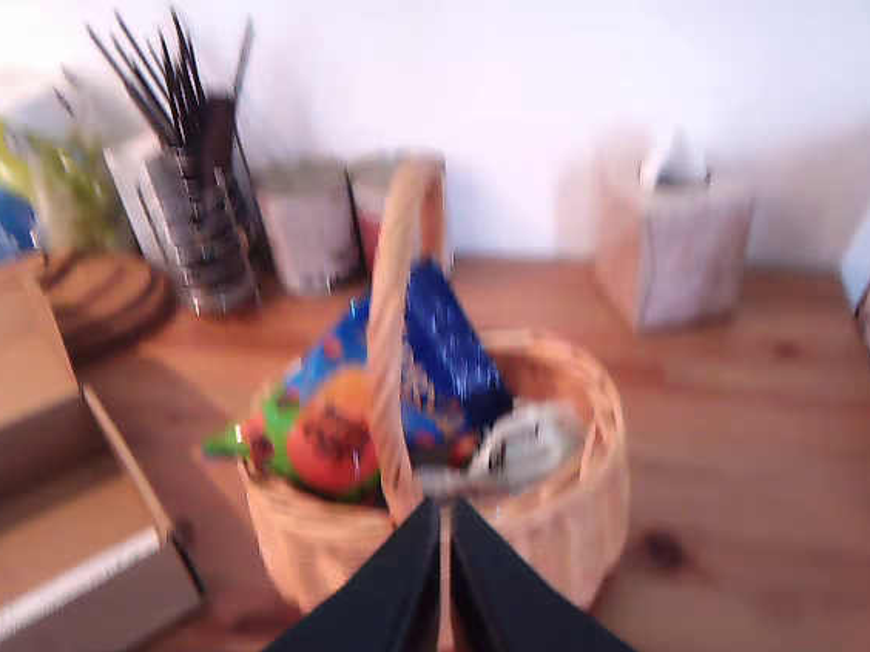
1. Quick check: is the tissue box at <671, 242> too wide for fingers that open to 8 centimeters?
Yes
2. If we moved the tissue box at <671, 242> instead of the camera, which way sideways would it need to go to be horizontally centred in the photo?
Left
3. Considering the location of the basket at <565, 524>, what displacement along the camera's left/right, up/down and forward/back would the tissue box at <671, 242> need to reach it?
13.8 centimeters to the left; 18.2 centimeters down; 25.8 centimeters back
